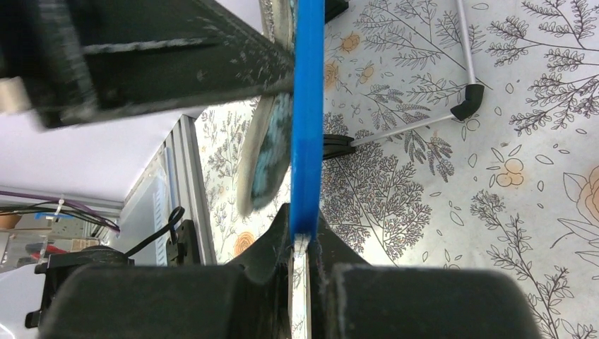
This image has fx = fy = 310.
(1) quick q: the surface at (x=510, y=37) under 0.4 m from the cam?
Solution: Yes
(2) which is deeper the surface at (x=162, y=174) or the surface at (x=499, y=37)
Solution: surface at (x=162, y=174)
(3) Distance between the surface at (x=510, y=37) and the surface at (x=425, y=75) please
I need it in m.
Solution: 0.06
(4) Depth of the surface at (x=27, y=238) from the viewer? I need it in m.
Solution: 0.64
